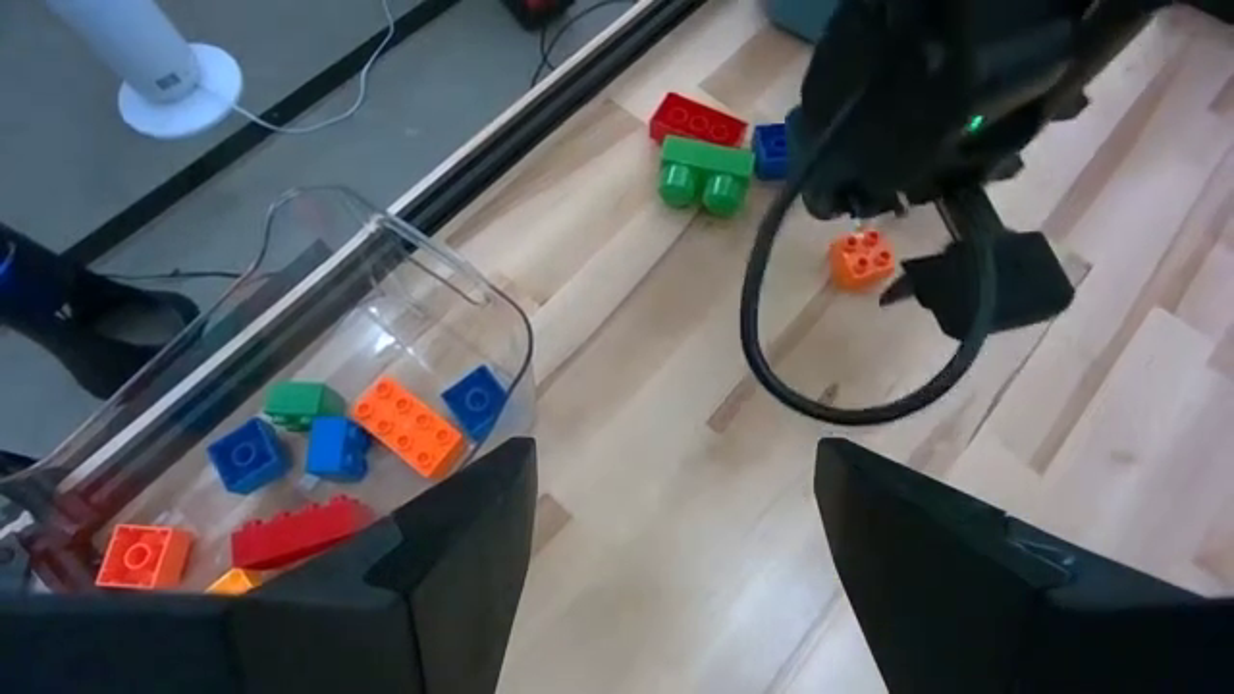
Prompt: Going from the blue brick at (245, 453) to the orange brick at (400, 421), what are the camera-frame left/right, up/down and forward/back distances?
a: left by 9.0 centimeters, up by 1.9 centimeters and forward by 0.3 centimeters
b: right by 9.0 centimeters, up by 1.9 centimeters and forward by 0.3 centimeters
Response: b

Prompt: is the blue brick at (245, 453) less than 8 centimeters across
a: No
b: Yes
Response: b

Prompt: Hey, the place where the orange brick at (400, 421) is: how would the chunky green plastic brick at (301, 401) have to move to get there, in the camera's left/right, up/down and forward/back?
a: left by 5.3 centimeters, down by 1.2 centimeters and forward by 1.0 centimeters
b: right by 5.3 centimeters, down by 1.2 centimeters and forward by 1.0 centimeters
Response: b

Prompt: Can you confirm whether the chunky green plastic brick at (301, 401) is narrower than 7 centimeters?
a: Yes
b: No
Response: a

